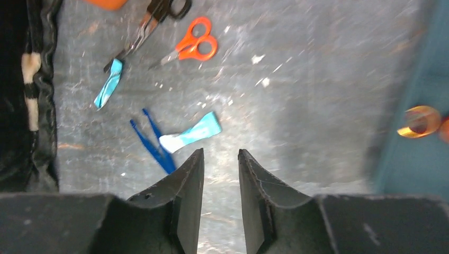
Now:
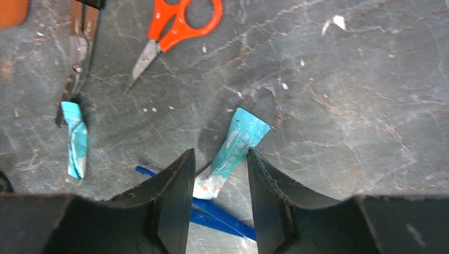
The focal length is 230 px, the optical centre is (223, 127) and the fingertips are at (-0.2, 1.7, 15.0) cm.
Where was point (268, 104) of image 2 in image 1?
[219, 108]
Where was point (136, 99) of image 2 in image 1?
[154, 76]
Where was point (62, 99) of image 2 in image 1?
[115, 57]
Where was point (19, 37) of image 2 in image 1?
[110, 15]
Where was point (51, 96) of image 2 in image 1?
[109, 53]
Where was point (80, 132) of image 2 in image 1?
[114, 80]
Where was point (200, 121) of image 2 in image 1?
[182, 102]
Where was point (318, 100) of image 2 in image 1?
[243, 116]
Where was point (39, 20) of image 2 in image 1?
[125, 14]
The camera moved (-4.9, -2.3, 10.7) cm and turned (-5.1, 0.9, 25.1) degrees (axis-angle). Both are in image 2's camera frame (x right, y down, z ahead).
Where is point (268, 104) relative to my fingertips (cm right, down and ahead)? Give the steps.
Same point in image 1: (219, 108)
Lens distortion: small
Without the rotation = (219, 108) rotated by (5.1, -0.9, -25.1) degrees = (203, 92)
Parallax in x = 203 - 268 = -65 px
Pixels from centre = 203 - 223 = -20 px
Depth = (focal length * move right - pixels from centre * move ahead) / parallax = (230 * (-4.9) - (-20) * 10.7) / (-65) = (-1127 - (-214)) / (-65) = -913 / (-65) = 14.0 cm
Right of the camera = (x - centre x) * depth / focal length = (268 - 223) * 14.0 / 230 = 2.7 cm
Down from the camera = (y - centre y) * depth / focal length = (104 - 127) * 14.0 / 230 = -1.4 cm
From the fingertips = (right, down, depth) - fingertips = (2.7, -1.4, 14.0) - (-0.2, 1.7, 15.0) = (2.9, -3.1, -1.0) cm
Would the fingertips close on that exact spot? no
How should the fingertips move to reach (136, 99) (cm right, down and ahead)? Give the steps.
Same point in image 1: (154, 76)
Lens distortion: small
Without the rotation = (154, 76) rotated by (5.1, -0.9, -25.1) degrees = (129, 90)
Parallax in y = 90 - 99 = -9 px, too small to triangulate
Depth by eye ≈ 16.3 cm
Right of the camera = (x - centre x) * depth / focal length = (136 - 223) * 16.3 / 230 = -6.2 cm
Down from the camera = (y - centre y) * depth / focal length = (99 - 127) * 16.3 / 230 = -2.0 cm
From the fingertips = (right, down, depth) - fingertips = (-6.2, -2.0, 16.3) - (-0.2, 1.7, 15.0) = (-6.0, -3.7, 1.3) cm
Would the fingertips close on that exact spot? no
